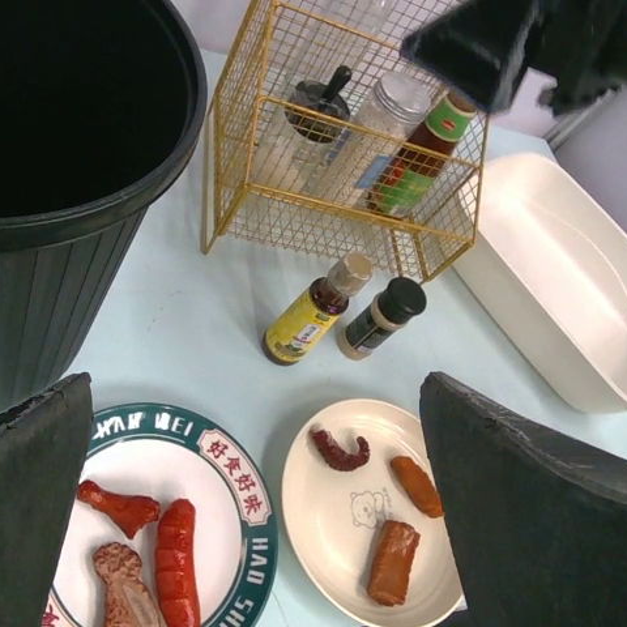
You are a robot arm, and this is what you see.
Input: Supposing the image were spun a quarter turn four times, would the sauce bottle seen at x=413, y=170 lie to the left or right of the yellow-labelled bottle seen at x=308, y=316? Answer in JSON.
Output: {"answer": "right"}
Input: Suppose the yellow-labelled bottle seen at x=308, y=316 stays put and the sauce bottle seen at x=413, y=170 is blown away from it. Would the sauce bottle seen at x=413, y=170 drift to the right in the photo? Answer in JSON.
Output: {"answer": "yes"}
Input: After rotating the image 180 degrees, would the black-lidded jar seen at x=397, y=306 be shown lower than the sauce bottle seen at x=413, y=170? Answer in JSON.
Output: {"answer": "no"}
